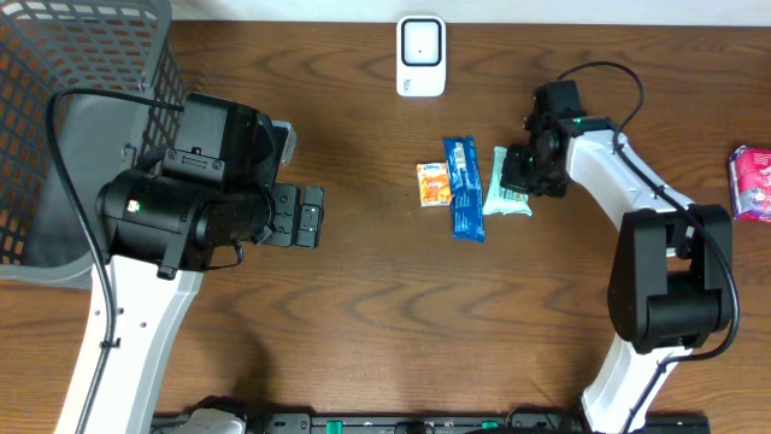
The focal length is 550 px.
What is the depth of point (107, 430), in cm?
37.3
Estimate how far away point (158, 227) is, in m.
0.389
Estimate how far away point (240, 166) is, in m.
0.477
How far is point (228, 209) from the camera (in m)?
0.436
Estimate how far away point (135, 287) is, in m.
0.385
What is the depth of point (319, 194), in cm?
58.2
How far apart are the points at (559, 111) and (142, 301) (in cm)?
57.7
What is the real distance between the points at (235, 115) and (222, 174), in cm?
5.4
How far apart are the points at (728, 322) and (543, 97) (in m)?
0.387
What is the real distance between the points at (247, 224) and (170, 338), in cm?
13.5
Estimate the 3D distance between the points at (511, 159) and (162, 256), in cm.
59.6
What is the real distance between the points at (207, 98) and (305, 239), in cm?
19.0
